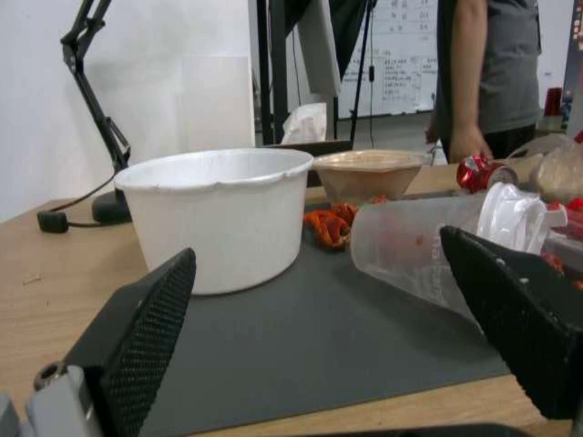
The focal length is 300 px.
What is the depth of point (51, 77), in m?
0.64
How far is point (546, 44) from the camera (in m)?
2.51
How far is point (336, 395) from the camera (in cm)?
19.4
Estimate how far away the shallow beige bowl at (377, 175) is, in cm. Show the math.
Real size ≈ 15.3 cm
Edges: (321, 180), (417, 172)
Size in pixels = √((417 - 321)² + (180 - 172)²) = 96 px
Depth = focal length · real size / size in pixels = 300 · 15.3 / 96 = 47.8 cm
